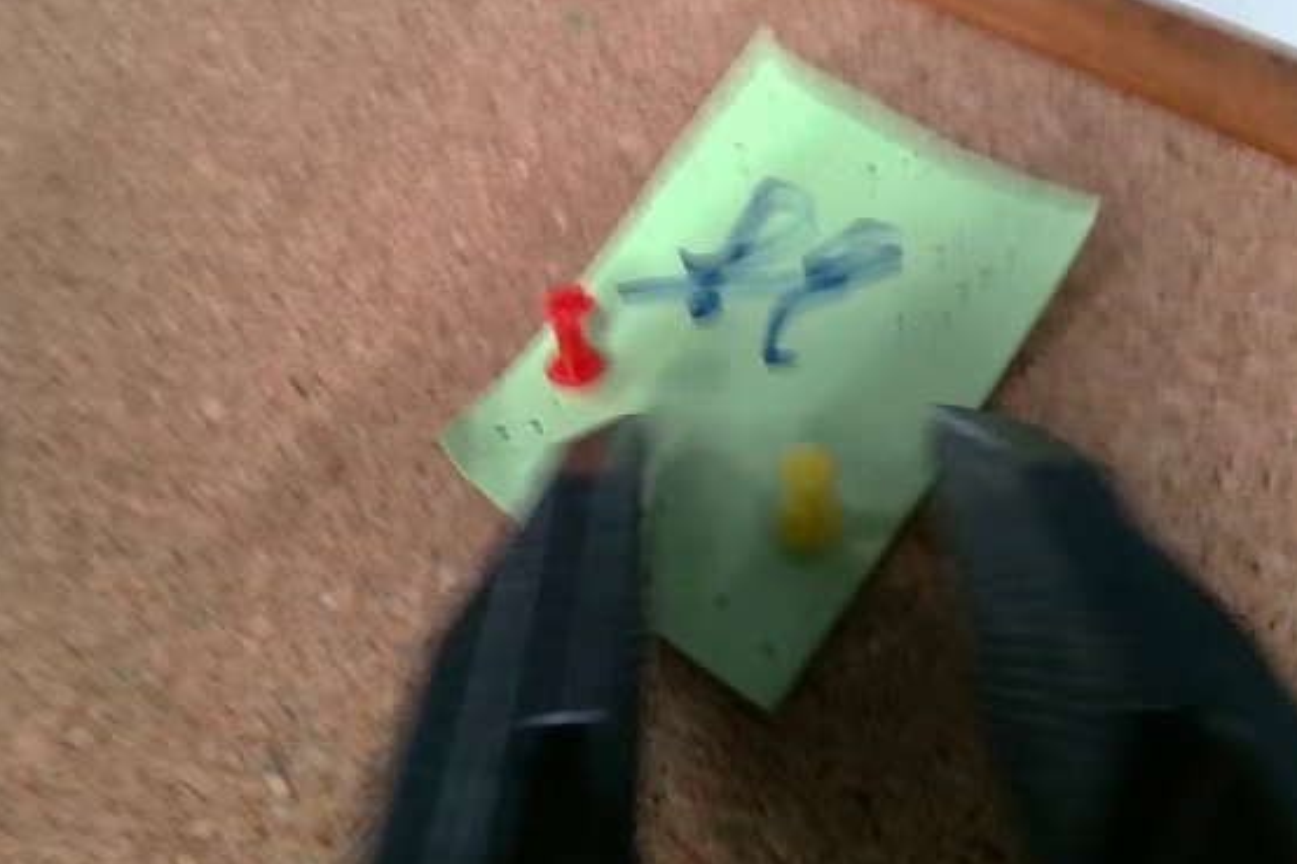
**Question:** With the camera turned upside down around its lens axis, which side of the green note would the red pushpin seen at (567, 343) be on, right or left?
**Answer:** Right

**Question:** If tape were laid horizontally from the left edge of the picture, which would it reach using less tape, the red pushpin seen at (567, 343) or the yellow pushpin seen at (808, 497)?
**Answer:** The red pushpin

